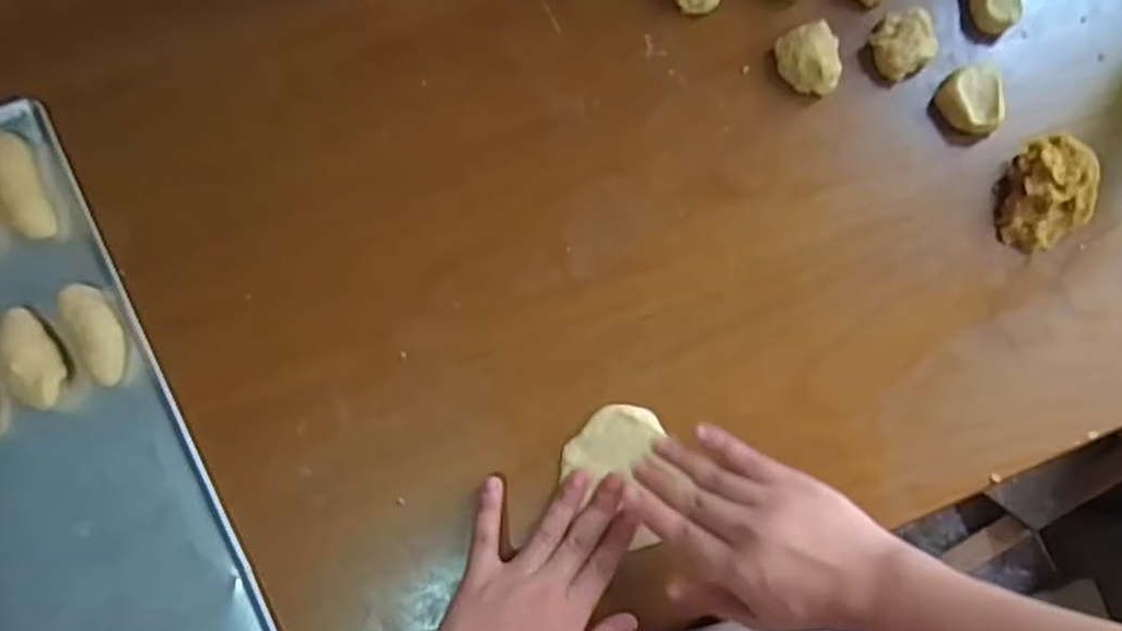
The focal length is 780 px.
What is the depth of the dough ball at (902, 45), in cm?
55.3
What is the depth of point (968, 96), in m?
0.547
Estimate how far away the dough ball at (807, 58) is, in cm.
54.5
